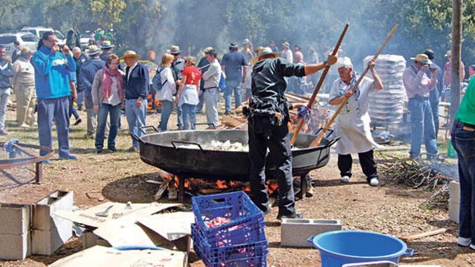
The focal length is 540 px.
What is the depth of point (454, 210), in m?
6.547
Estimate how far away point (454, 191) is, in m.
6.465
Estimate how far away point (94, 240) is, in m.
5.195
